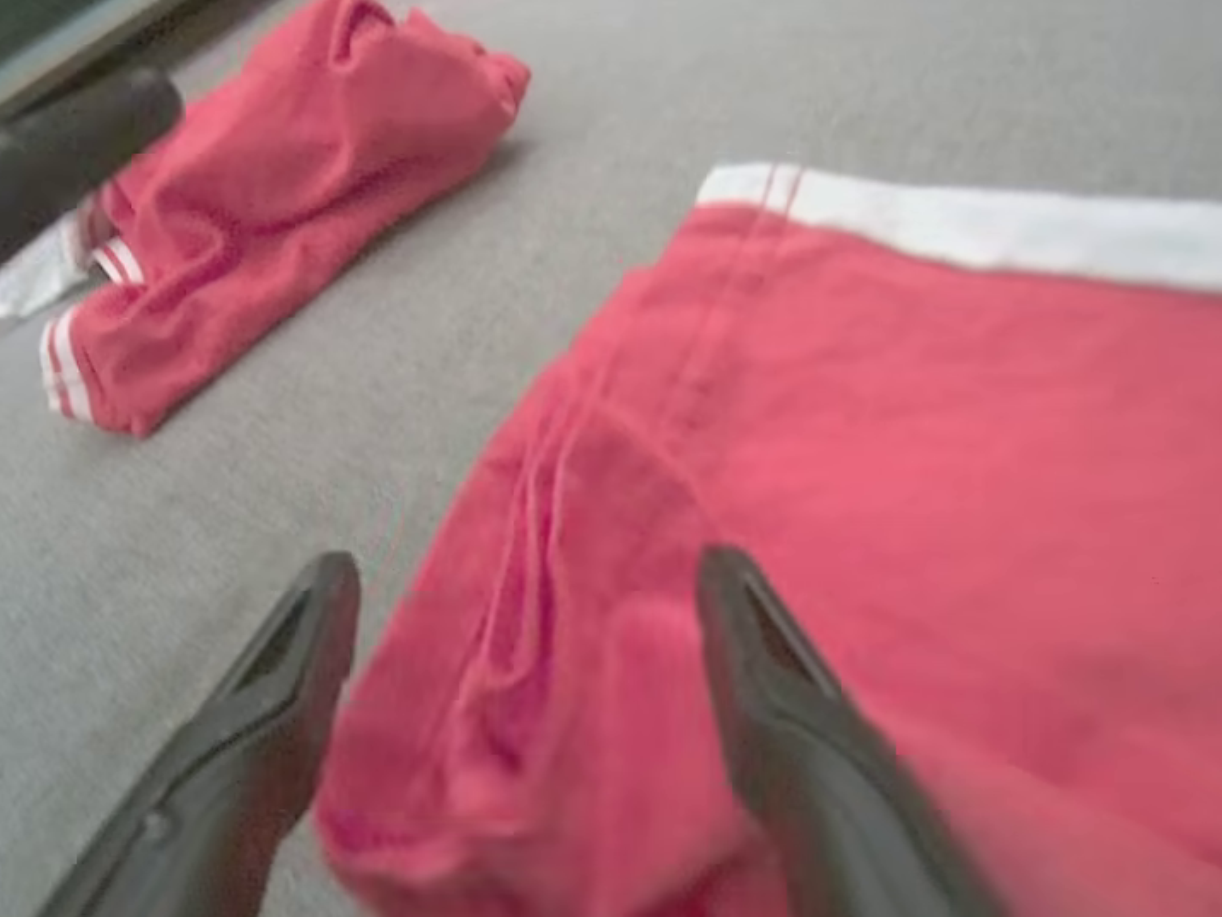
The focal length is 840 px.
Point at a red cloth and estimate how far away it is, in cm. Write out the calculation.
Position in the image: (357, 118)
Endpoints: (45, 364), (456, 36)
Span in pixels = √((456 - 45)² + (364 - 36)²) = 526 px
Actual span ≈ 17.4 cm
Depth = focal length · actual span / span in pixels = 840 · 17.4 / 526 = 27.8 cm
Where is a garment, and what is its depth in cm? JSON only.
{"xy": [1147, 460], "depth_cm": 11.1}
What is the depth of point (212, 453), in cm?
25.8
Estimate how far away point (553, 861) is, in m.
0.108
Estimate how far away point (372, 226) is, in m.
0.290
